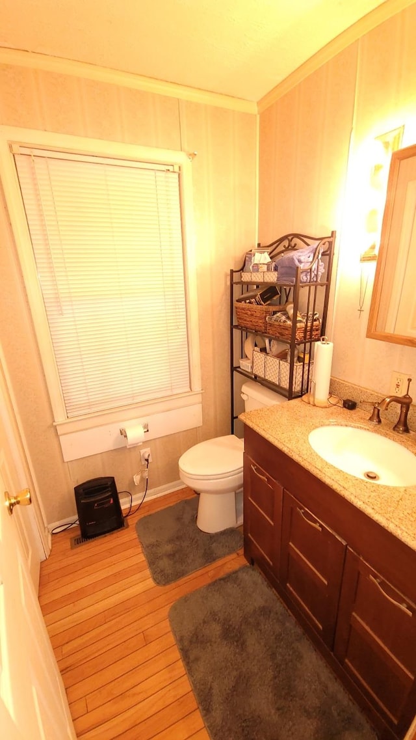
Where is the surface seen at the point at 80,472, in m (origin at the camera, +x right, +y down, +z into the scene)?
(-0.81, 0.65, 2.00)

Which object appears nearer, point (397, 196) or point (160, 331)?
point (397, 196)

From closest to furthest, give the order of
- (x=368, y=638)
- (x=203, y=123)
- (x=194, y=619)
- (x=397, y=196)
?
(x=368, y=638), (x=397, y=196), (x=194, y=619), (x=203, y=123)

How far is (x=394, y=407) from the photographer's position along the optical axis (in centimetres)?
137

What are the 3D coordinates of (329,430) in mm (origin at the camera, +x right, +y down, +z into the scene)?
(538, 267, 1374)

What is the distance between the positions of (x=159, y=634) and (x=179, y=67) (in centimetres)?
270

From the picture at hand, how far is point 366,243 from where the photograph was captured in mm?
1382

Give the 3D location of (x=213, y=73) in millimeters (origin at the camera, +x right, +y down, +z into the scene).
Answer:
(28, -1506, 1582)

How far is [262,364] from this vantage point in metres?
1.90

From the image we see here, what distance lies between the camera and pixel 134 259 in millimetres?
1828

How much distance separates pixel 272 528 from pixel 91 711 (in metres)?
0.96

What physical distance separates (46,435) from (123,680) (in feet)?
3.99

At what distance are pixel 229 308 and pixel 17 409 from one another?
4.70 ft

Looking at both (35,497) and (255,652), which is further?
(35,497)

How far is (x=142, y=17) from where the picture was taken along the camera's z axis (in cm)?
122

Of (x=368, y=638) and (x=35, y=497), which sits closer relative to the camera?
(x=368, y=638)

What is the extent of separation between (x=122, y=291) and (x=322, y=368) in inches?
47.1

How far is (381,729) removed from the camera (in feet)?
3.38

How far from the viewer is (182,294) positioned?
201cm

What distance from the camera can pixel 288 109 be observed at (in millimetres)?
1697

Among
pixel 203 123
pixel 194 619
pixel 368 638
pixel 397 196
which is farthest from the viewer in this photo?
pixel 203 123

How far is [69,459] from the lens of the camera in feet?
6.31

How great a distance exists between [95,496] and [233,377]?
1.20 metres
